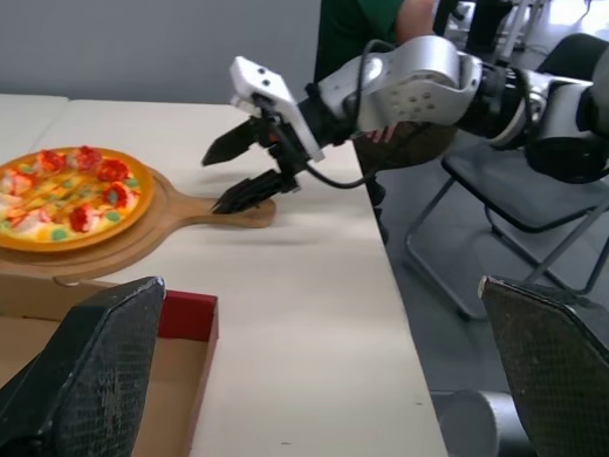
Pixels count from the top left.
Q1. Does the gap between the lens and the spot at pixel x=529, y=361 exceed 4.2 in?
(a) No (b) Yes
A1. a

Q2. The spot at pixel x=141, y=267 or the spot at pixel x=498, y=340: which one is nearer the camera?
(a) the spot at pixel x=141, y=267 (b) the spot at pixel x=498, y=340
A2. b

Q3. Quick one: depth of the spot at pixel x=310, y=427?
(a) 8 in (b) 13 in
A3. b

